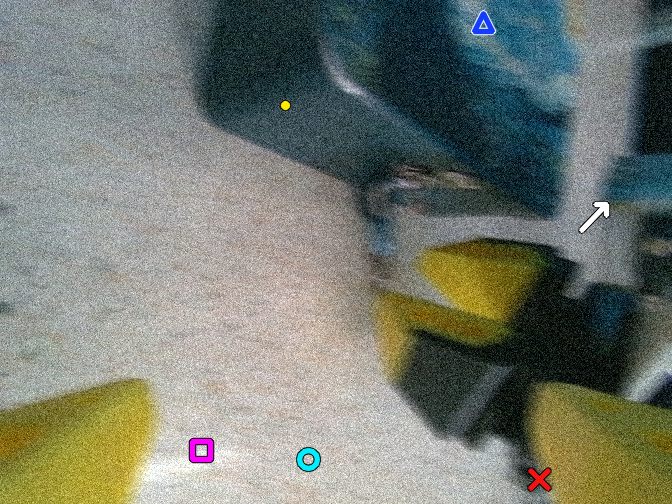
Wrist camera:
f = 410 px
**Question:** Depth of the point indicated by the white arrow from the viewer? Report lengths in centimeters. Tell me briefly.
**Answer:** Looks like 12.6 cm.

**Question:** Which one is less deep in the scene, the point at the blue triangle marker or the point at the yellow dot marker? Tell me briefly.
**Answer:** The point at the yellow dot marker is in front.

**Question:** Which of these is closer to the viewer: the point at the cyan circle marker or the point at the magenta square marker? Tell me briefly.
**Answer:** The point at the magenta square marker.

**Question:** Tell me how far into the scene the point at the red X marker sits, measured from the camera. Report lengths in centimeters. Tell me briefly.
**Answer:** About 15.8 cm.

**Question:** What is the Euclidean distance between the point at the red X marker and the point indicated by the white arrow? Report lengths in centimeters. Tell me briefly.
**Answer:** About 10.8 cm apart.

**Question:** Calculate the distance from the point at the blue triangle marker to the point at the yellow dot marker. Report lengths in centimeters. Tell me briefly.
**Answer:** Straight line: 8.4 cm.

